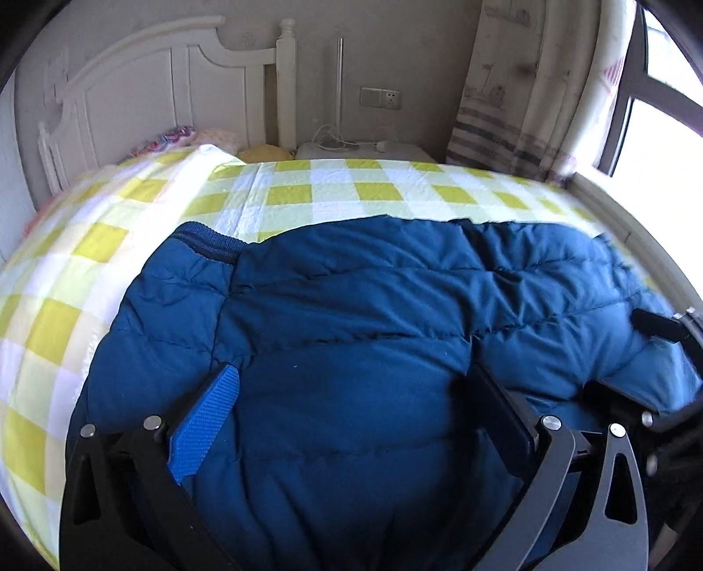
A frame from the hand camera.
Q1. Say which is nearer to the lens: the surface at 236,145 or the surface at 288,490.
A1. surface at 288,490

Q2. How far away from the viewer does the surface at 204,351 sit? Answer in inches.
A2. 5.0

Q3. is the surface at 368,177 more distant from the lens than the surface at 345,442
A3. Yes.

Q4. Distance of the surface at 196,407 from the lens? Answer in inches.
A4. 3.0

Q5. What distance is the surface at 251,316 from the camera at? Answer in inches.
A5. 5.5

